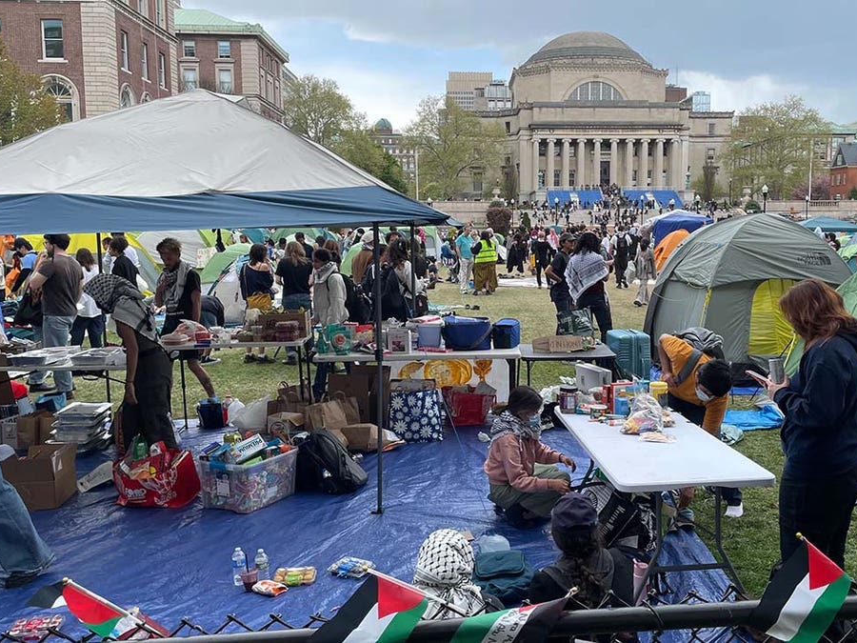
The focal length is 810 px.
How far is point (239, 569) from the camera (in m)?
4.961
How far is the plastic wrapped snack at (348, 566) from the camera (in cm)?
497.7
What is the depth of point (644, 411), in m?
5.230
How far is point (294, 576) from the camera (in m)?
4.906
